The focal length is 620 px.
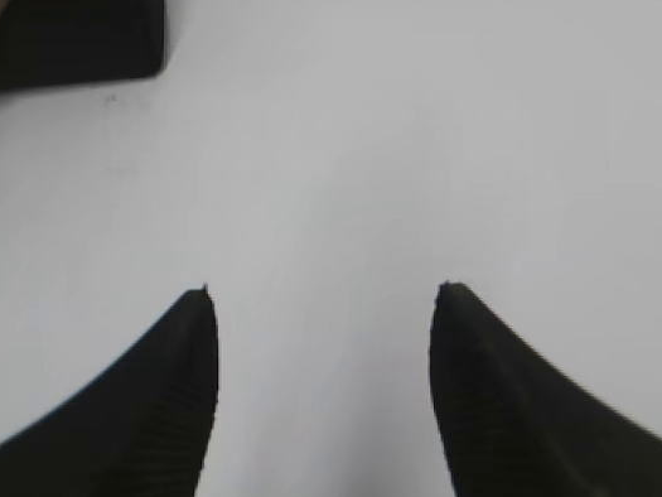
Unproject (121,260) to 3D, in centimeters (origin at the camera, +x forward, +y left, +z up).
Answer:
(39.2, 13.1, -0.7)

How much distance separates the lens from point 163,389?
0.085 meters

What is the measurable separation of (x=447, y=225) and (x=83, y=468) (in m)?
0.372

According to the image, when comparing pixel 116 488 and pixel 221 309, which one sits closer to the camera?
pixel 116 488

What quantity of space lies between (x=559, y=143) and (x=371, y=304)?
0.189 metres

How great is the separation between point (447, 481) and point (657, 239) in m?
0.223

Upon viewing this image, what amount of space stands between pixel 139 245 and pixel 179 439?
0.320m

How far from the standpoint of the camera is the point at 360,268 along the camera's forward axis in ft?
1.330

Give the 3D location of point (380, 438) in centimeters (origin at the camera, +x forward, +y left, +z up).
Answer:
(37.3, -2.9, -11.1)

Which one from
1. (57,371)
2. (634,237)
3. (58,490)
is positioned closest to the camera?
(58,490)

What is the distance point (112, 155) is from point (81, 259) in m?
0.074

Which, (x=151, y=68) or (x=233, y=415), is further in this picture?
(x=151, y=68)

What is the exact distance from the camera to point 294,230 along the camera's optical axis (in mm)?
409

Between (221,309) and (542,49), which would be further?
(542,49)

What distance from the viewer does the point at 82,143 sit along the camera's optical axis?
16.32 inches

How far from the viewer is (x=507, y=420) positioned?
8.2 centimetres

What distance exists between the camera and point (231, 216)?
40.8 cm

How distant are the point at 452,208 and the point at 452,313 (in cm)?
32.8

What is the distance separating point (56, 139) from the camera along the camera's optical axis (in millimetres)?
414

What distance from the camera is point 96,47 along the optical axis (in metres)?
0.412

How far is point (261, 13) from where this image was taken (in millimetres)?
466

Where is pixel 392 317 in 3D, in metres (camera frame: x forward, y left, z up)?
(0.396, -0.039, -0.043)

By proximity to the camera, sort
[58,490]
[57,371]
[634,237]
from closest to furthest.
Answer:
[58,490], [57,371], [634,237]
